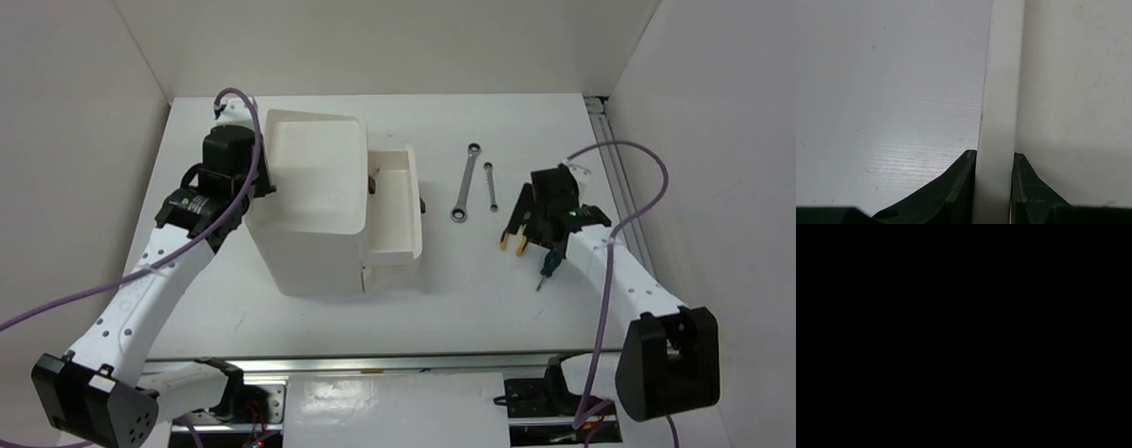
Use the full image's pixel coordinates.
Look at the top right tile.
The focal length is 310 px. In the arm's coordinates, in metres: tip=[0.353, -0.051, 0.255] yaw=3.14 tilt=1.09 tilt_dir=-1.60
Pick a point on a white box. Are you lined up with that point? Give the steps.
White box: pixel (1003, 53)
Where the gripper would land if lowered straight down: (991, 159)
Error right in the picture ≈ 0.005 m
Error up in the picture ≈ 0.043 m
Picture right, in the arm's axes = (cos(yaw), sin(yaw)) = (cos(3.14), sin(3.14)) = (-1.000, 0.002)
Picture up, in the arm's axes = (-sin(yaw), cos(yaw)) = (-0.002, -1.000)
Move = error right × picture right + error up × picture up = 0.005 × (-1.000, 0.002) + 0.043 × (-0.002, -1.000) = (-0.005, -0.043) m
Target = tip + move = (0.353, -0.051) + (-0.005, -0.043) = (0.348, -0.094) m
Length of the move = √((-0.005)² + (-0.043)²) = 0.043 m
Lined up (within 0.02 m)? 0.043 ≥ 0.02, so no
